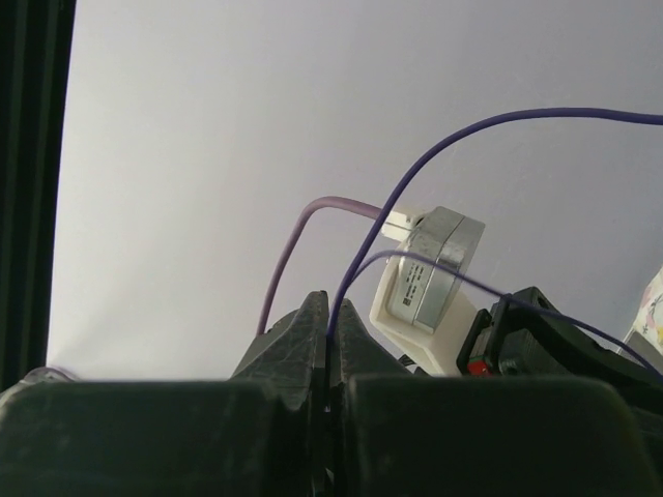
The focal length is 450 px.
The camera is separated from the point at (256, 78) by 0.668 metres.
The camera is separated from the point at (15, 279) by 2.189 metres.
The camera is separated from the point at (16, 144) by 1.959 metres.
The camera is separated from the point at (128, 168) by 0.763 metres.
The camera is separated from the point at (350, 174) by 0.679 metres.
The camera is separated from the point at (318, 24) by 0.626 metres.
